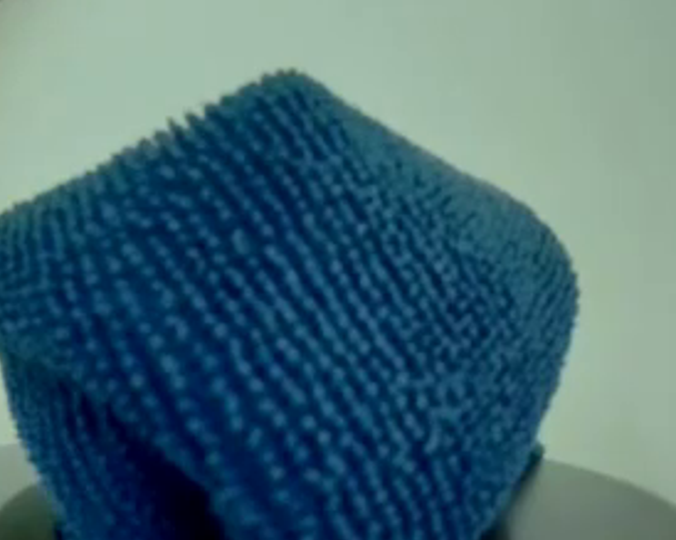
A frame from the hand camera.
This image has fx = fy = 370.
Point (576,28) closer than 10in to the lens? No.
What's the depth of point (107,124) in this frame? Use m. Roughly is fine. Depth: 0.84m.
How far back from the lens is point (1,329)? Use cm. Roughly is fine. Its depth is about 5cm.
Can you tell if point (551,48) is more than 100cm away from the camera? No.
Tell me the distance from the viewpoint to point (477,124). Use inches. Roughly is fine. About 24in from the camera.
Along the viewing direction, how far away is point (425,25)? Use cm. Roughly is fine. Approximately 62cm.
